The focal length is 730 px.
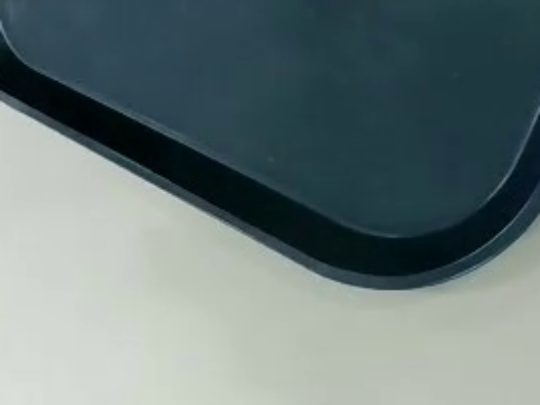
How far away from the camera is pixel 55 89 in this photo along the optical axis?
28.8 centimetres

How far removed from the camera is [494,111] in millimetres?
209

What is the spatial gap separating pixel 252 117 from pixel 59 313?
0.136 metres

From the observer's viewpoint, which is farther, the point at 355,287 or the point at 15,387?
the point at 15,387

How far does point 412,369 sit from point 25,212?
184 mm

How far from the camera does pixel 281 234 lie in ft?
0.774

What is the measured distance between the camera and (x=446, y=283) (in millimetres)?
226

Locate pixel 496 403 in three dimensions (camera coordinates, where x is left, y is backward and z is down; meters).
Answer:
(-0.073, -0.224, 0.066)

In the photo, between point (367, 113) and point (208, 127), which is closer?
point (367, 113)

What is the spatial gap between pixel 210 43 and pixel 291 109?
0.129 feet

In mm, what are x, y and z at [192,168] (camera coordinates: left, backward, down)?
(27, -256, -12)

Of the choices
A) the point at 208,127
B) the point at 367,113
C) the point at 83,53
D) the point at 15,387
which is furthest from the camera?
the point at 15,387

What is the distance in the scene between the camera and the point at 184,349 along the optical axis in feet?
0.929

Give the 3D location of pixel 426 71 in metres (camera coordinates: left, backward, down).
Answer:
(-0.047, -0.217, -0.040)

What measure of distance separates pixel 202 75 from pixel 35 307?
0.141m

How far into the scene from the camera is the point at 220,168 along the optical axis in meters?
0.256

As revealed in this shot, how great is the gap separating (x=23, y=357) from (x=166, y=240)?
0.114 metres

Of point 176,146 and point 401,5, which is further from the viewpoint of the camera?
point 176,146

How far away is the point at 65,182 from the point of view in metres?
0.301

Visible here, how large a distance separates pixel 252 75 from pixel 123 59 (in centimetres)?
5.7

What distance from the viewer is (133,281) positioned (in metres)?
0.291

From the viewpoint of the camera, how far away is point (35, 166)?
309mm

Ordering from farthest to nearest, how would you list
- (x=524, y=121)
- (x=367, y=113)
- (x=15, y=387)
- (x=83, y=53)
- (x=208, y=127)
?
(x=15, y=387) > (x=83, y=53) > (x=208, y=127) > (x=367, y=113) > (x=524, y=121)
